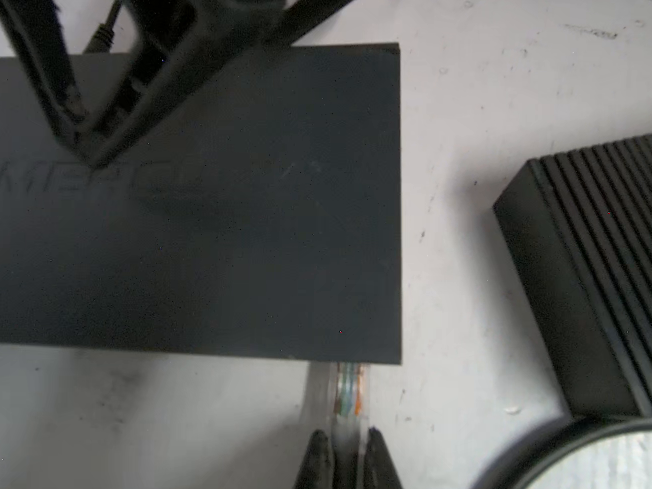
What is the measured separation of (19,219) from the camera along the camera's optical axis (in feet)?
0.391

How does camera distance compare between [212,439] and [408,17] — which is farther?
[408,17]

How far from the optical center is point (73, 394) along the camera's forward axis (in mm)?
117

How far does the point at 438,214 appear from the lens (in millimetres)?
121

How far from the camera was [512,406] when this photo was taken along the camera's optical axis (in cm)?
9.7

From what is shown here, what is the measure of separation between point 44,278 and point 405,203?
12.1cm

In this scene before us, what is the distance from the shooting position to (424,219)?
12.2 cm

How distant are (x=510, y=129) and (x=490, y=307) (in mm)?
68

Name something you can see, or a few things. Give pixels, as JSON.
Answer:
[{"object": "clear plug", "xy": [349, 391]}]

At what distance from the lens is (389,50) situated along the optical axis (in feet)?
0.397

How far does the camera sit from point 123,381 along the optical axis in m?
0.116

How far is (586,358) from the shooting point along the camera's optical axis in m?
0.083

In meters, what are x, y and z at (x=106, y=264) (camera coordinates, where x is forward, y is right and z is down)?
(0.109, -0.068, 0.006)

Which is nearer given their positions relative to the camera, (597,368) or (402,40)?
(597,368)

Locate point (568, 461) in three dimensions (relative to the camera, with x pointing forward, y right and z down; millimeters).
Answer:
(90, 69, 57)

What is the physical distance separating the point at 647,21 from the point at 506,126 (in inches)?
3.29

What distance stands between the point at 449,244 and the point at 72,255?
0.124m

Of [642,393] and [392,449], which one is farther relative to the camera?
[392,449]
